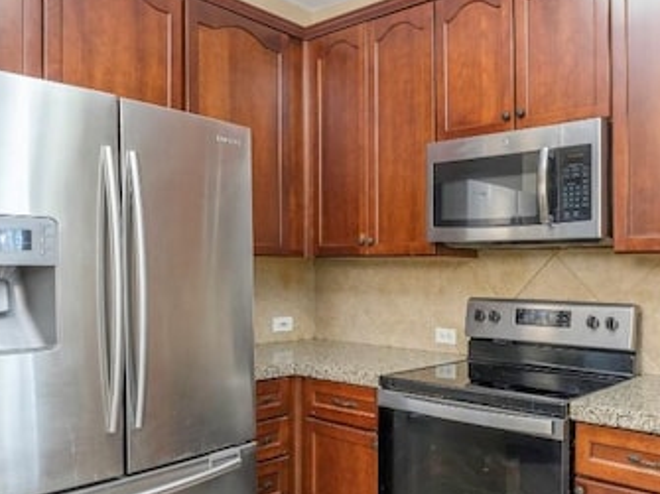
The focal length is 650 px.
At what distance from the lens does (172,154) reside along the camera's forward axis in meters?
2.05

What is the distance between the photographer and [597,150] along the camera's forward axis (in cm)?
198

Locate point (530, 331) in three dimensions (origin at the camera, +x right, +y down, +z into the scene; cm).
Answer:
(78, 33, 240)

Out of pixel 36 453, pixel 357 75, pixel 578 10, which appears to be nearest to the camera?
pixel 36 453

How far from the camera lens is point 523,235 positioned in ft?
7.16

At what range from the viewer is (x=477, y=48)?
240 cm

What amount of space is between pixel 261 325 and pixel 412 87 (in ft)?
4.46

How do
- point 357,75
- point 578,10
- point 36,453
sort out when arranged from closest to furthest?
point 36,453, point 578,10, point 357,75

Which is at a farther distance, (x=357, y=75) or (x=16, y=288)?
(x=357, y=75)

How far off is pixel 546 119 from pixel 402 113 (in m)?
0.67

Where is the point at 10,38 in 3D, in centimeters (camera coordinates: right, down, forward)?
(-96, -64, 227)

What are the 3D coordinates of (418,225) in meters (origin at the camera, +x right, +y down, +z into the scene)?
(0.37, -0.09, 2.60)

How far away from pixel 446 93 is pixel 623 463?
1520 mm

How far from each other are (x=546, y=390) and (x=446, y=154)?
99 centimetres

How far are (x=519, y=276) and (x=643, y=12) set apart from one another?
1.08m

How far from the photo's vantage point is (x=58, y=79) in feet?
7.69

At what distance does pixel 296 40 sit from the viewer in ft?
10.1

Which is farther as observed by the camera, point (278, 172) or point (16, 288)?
point (278, 172)

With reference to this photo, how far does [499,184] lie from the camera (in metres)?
2.27

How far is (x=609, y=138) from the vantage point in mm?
2013

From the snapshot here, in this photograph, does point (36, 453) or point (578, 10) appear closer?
point (36, 453)

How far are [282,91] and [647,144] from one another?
165 centimetres

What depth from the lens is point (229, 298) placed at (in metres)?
2.15
